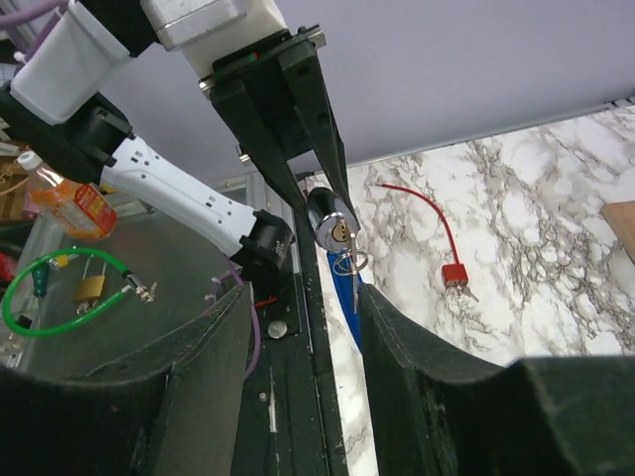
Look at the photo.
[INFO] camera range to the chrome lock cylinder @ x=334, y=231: 21.7 cm
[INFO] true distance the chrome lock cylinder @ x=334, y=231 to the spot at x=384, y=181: 56.4 cm
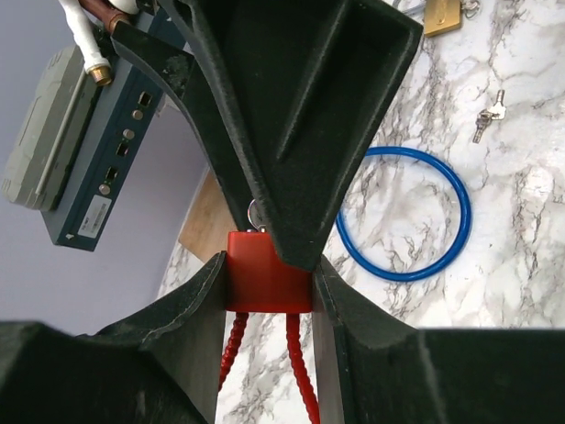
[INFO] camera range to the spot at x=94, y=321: 73.9 cm
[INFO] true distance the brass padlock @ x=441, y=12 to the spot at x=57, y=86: 52.9 cm
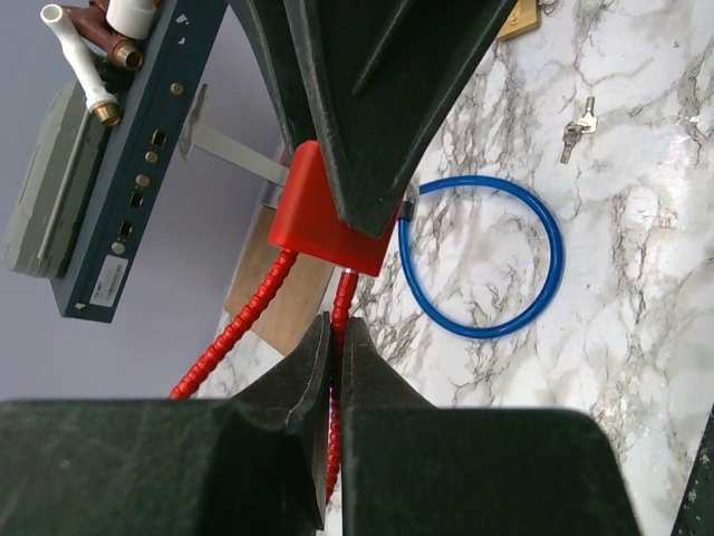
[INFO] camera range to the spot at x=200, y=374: 11.9 cm
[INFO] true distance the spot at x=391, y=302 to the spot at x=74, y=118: 40.2 cm
